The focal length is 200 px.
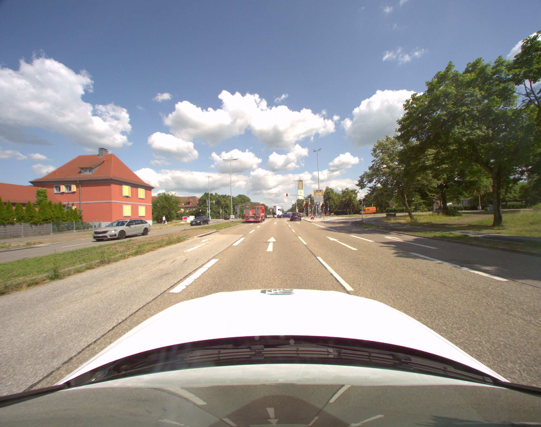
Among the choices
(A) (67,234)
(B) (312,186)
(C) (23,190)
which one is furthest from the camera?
(B) (312,186)

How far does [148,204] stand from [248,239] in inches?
1115

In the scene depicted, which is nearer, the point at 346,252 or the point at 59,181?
the point at 346,252

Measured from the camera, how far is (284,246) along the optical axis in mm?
9088

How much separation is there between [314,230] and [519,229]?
12.0 metres

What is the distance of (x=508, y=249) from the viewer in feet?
24.1

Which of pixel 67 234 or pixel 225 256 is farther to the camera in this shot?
pixel 67 234

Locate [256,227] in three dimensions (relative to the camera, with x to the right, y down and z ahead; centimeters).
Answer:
(-197, 163, 2186)

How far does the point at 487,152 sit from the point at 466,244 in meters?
7.60

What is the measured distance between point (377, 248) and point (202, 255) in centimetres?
695

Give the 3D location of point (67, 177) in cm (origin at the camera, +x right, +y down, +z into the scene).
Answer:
(-2720, -454, 2662)

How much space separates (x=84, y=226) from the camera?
945 inches

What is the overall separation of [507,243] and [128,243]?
662 inches

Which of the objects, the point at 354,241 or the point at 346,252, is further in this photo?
the point at 354,241

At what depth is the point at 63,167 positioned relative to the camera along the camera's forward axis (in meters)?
28.3

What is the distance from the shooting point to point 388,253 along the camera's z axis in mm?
7448

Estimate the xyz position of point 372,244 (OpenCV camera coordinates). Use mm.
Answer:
(4686, 1490, 9633)

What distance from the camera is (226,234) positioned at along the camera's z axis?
1498 centimetres

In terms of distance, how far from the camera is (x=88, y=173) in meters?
27.0

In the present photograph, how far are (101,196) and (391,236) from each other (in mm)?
32230

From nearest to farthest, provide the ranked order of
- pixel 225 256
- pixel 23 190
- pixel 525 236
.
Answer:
pixel 225 256
pixel 525 236
pixel 23 190

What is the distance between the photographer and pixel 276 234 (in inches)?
563

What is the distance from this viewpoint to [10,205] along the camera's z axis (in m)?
17.2
